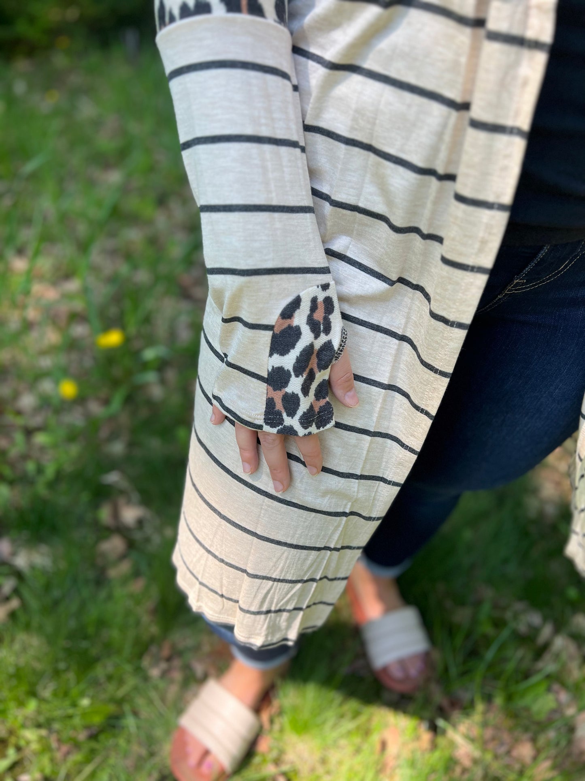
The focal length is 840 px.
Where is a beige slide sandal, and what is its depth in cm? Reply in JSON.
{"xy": [391, 640], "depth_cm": 117.3}
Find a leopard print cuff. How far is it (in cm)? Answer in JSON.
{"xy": [303, 363], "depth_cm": 68.1}
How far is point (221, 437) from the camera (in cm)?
75.9
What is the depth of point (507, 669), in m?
1.173
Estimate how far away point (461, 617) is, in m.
1.254
